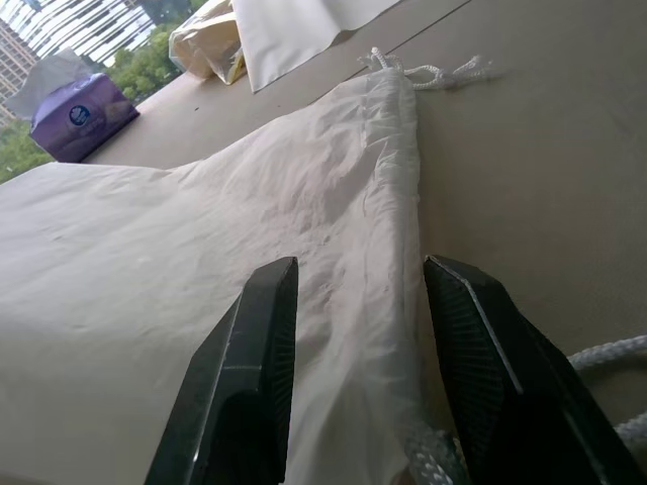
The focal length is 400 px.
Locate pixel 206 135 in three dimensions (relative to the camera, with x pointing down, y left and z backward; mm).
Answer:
(-90, 97, -330)

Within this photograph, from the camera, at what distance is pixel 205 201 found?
8.73 inches

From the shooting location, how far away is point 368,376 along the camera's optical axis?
84 millimetres

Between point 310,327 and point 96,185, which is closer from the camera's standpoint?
point 310,327

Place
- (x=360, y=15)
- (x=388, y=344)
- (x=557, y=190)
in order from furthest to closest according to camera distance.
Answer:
(x=360, y=15) → (x=557, y=190) → (x=388, y=344)

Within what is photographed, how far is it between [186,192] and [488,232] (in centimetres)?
18.1

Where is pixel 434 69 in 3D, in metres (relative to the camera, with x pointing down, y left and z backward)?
(-0.097, -0.061, -0.219)

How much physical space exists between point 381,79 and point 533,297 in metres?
0.16

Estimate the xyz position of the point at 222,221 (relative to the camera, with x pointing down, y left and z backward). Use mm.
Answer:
(-11, 50, -196)

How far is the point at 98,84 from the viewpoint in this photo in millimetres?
493

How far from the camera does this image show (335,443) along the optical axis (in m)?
0.08

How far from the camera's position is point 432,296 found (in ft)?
0.34

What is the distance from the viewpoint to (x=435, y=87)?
8.08 inches

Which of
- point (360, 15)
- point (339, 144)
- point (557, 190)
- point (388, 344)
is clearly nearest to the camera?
point (388, 344)

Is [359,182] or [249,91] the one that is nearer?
[359,182]

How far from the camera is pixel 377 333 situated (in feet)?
0.30

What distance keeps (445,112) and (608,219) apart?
3.77 inches

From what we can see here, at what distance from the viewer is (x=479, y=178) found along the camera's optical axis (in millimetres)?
140

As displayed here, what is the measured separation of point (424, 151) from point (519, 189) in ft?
0.17

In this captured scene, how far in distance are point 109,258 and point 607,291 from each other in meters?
0.20

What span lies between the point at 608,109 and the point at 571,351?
0.321 feet

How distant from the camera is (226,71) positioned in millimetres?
444

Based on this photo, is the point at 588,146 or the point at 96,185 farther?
the point at 96,185
